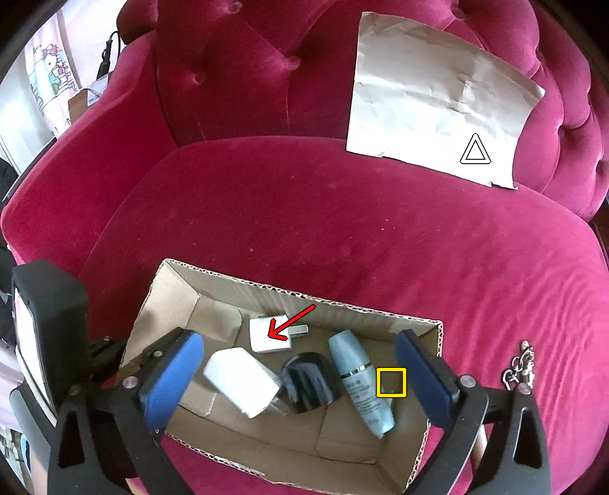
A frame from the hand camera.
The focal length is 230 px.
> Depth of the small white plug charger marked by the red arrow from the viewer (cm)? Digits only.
17.0
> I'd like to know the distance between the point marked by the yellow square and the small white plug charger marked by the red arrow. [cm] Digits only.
10.7
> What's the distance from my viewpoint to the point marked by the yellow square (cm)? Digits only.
16.4
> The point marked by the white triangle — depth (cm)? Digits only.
26.1
